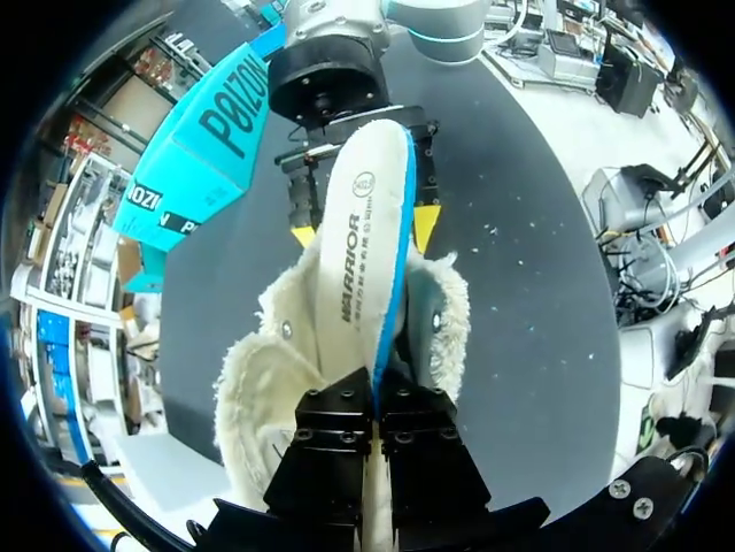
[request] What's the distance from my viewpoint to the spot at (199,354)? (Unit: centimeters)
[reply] 25.7 cm
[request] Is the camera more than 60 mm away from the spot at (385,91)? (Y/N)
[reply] Y
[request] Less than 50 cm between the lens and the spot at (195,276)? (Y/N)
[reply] Y
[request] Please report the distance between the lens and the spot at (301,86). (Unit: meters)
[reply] 0.102 m
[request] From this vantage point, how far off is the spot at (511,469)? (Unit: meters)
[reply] 0.135 m
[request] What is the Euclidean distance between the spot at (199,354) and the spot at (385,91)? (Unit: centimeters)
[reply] 35.9 cm
